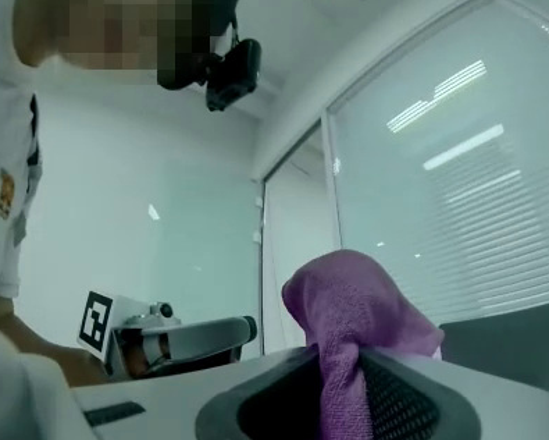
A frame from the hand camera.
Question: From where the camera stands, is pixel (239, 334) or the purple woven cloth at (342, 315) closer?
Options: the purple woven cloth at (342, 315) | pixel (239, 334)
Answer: the purple woven cloth at (342, 315)

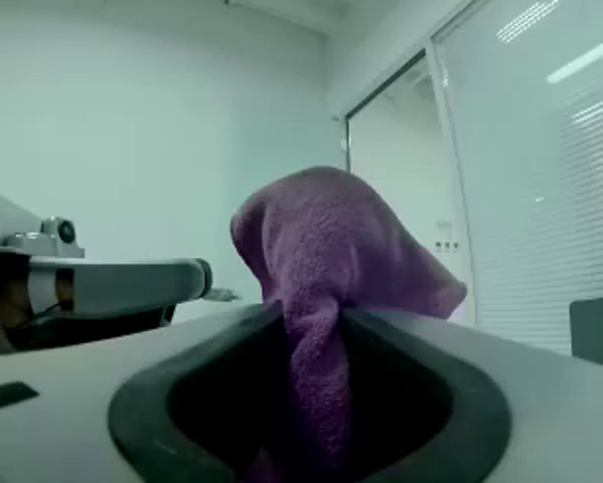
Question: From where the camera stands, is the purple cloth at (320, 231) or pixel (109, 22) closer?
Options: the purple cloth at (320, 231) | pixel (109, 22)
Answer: the purple cloth at (320, 231)

